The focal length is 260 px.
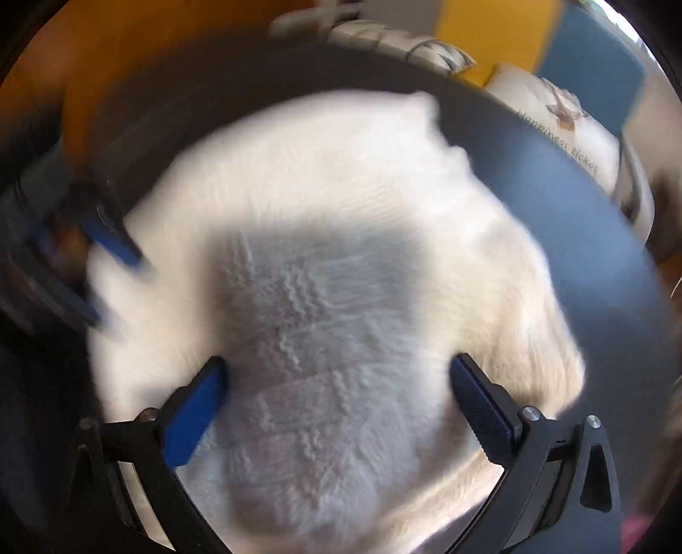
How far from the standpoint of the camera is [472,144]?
8.74 inches

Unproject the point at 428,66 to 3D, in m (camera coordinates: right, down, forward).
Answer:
(0.152, -0.351, 0.300)

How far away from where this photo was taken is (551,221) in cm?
18.7

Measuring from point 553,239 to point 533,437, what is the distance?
21.0cm

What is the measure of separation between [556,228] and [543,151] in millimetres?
134

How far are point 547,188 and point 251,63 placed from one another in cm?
47.3

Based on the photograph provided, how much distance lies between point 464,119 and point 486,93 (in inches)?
4.95

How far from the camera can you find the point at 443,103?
252 mm

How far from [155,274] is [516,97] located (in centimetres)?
85.7

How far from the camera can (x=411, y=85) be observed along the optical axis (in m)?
0.27

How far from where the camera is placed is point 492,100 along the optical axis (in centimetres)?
26.5

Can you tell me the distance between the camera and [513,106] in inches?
18.48

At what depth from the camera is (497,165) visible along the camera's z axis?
211 mm

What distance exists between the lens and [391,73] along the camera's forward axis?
0.28 meters

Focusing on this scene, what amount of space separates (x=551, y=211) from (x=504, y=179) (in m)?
0.06

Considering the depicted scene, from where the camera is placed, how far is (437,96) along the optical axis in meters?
0.26

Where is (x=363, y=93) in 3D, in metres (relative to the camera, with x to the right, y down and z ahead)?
(0.034, -0.229, 0.257)

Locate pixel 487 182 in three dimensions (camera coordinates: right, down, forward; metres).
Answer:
(0.141, -0.092, 0.202)
